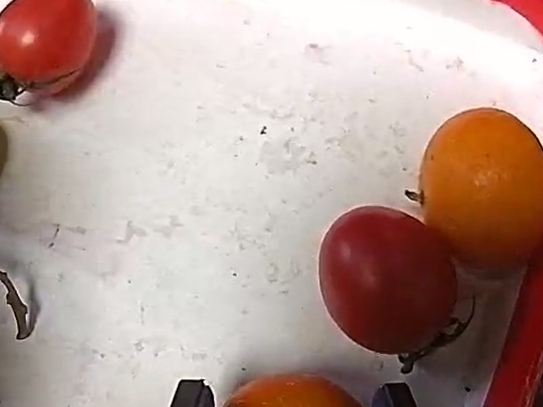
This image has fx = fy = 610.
<question>Of the small orange fruit at (486, 181) and the red tomato at (387, 274), how many sit further left in the photo than the red tomato at (387, 274): one or none?</question>
<answer>none</answer>
<question>After the wrist spins the camera 360 degrees about its viewing axis, where does the red tomato at (387, 274) appear, right or left?</question>
<answer>right</answer>
